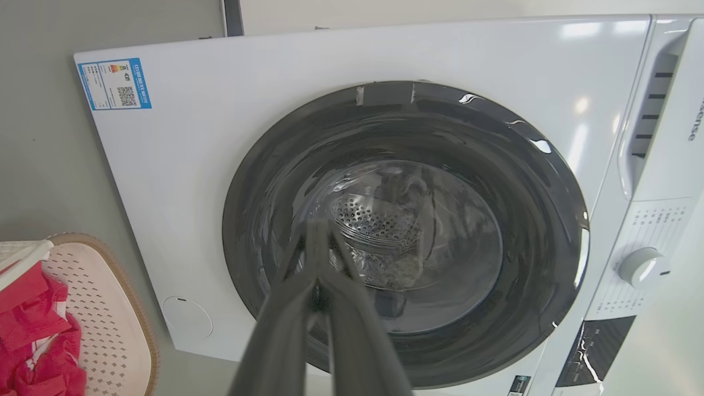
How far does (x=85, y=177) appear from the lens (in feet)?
1.484

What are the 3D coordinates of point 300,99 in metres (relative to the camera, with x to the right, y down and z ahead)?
(-0.062, -0.120, 0.395)

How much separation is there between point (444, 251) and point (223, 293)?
14.55 inches

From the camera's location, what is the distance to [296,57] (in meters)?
0.376

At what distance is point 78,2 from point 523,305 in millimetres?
760

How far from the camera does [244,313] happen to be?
564 millimetres

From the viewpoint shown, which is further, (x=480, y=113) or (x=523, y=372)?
(x=523, y=372)

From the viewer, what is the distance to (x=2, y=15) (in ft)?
1.082

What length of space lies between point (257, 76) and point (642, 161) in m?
0.468

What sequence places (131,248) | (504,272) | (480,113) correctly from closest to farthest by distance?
1. (480,113)
2. (504,272)
3. (131,248)

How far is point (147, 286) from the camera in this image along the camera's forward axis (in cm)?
58.2

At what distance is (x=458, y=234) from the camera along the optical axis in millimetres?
460

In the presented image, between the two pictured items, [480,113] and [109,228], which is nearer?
[480,113]

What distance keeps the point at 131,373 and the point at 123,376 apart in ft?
0.036

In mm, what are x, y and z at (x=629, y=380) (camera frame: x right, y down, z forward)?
(511, 337, 615)

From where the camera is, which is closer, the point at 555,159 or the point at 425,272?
the point at 555,159

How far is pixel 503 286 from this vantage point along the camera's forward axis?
453 millimetres

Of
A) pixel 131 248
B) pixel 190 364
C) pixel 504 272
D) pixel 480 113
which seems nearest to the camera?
pixel 480 113

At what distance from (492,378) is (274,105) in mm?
572

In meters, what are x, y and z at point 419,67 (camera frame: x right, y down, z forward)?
(0.073, -0.144, 0.372)

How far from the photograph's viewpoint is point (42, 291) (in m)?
0.341

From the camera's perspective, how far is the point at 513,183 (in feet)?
1.258

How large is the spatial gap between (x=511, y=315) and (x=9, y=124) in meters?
0.686
